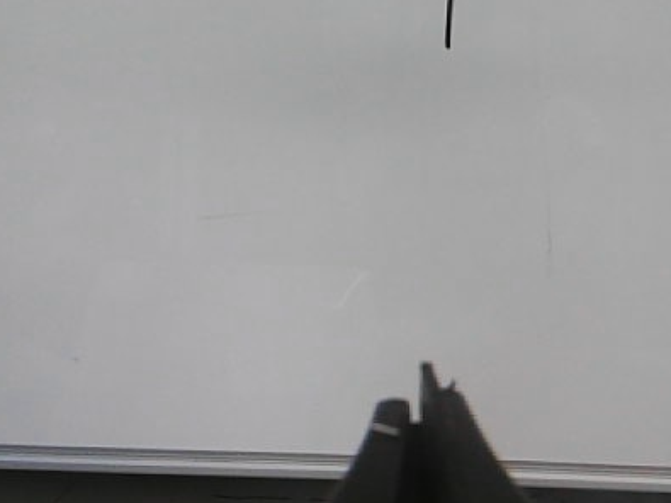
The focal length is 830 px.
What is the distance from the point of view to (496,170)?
416mm

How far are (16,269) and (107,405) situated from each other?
97mm

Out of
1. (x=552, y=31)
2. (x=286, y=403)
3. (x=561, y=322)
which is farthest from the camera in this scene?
(x=286, y=403)

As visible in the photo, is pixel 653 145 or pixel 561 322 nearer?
pixel 653 145

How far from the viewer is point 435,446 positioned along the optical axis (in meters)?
0.096

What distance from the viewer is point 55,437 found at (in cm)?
52.6

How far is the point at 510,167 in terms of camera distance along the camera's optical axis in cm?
41.5

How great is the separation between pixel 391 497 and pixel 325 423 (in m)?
0.423

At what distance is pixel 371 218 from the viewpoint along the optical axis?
43.6 cm

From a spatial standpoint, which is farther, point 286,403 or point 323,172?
point 286,403

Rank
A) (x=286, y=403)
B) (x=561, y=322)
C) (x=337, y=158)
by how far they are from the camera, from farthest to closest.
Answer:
(x=286, y=403) > (x=561, y=322) > (x=337, y=158)

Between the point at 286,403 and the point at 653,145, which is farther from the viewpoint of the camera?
the point at 286,403

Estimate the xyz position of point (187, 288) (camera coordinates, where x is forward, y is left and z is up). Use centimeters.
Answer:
(46.7, 8.0, -2.0)

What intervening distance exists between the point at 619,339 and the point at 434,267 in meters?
0.112

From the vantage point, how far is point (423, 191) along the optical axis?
426 millimetres

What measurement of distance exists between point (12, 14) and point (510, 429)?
34.3 centimetres

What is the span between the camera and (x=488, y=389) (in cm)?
47.8

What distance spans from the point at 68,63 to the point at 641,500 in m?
1.003

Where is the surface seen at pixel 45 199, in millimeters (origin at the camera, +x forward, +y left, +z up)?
(451, 150, 27)

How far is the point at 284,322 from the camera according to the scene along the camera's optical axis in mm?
471

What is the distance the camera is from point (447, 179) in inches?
16.58

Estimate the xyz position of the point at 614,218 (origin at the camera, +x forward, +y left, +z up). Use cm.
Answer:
(42.1, -14.3, 1.7)

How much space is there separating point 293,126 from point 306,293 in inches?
3.76
